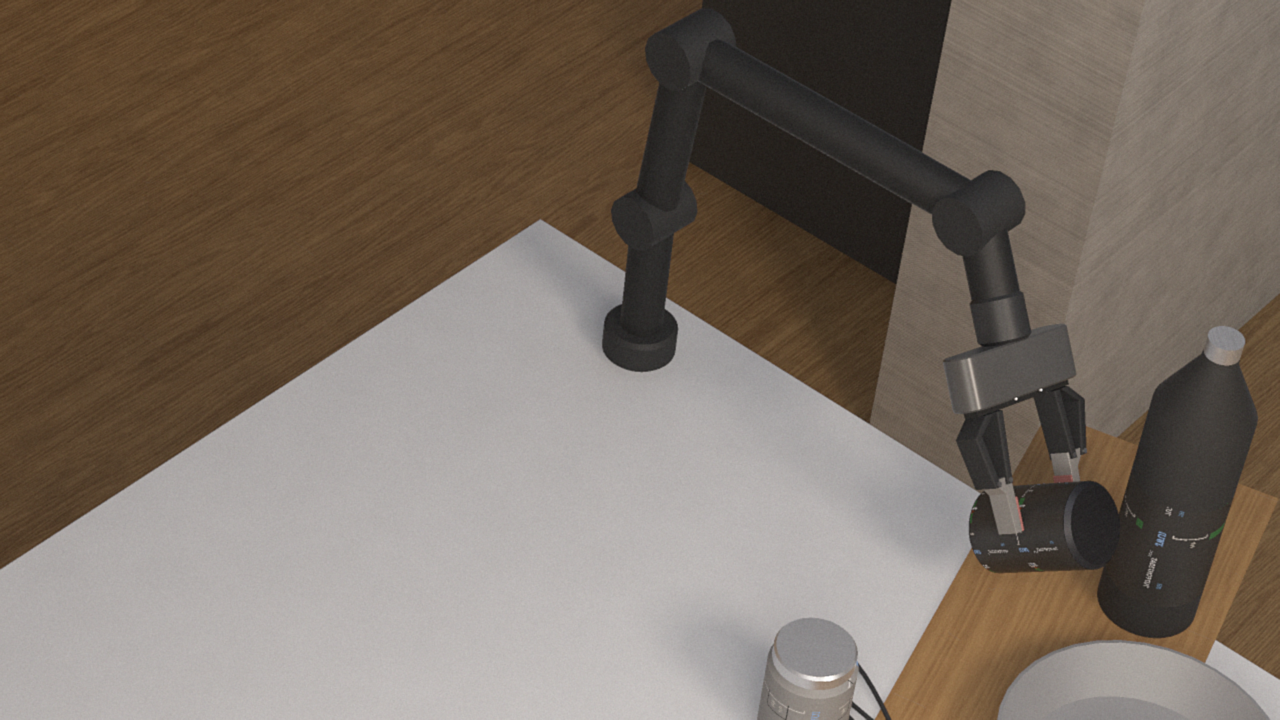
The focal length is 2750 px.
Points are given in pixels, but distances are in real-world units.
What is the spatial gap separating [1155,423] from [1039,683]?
239 millimetres

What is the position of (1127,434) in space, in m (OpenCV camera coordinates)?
(0.696, 0.106, 3.933)

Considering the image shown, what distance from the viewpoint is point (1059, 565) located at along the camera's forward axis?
2.29 m

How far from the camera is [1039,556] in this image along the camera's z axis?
2.29 metres

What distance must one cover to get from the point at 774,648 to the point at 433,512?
37.9 cm

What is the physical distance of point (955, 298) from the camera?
3622 mm

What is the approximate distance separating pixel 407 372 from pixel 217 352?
137.9 centimetres

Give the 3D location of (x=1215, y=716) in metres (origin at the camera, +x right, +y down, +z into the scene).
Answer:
(0.483, 0.299, 2.312)

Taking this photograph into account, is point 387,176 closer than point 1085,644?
No

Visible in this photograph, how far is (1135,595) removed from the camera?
2.37m

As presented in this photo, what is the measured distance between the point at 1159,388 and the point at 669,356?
20.30 inches

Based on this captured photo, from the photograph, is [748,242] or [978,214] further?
[748,242]

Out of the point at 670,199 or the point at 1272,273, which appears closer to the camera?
the point at 670,199

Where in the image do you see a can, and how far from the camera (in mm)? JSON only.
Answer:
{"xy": [1050, 529], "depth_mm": 2271}

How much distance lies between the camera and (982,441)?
89.01 inches

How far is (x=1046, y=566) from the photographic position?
229.8cm

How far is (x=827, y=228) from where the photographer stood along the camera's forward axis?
4.17 m

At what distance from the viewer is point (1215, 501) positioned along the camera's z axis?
7.513 ft

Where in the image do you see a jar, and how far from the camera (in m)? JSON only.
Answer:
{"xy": [809, 672], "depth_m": 2.199}
